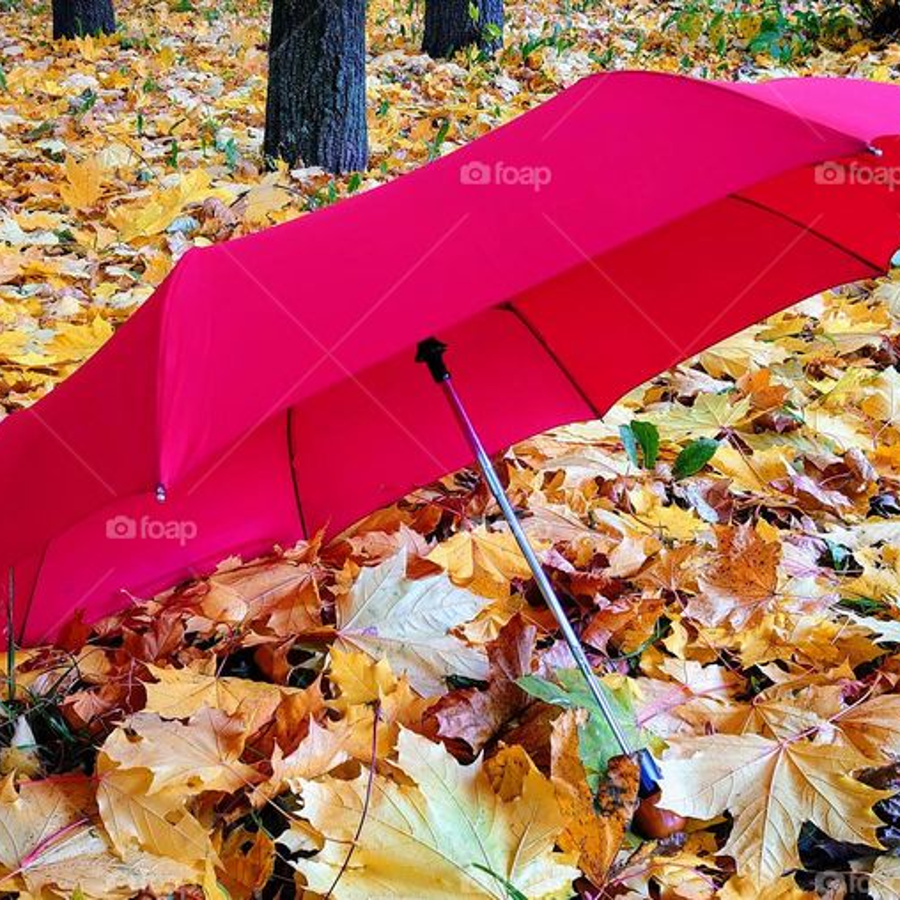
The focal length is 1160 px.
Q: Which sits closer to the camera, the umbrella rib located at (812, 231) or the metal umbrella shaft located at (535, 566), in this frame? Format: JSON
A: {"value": "metal umbrella shaft"}
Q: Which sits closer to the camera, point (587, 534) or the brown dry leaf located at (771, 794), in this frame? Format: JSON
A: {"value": "brown dry leaf located at (771, 794)"}
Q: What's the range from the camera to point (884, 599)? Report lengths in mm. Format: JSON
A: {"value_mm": 943}
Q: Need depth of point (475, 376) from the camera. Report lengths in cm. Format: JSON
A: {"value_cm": 101.3}
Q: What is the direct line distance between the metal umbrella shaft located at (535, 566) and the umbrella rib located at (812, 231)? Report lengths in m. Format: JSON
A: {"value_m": 0.402}
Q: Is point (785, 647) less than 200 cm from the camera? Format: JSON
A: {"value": true}
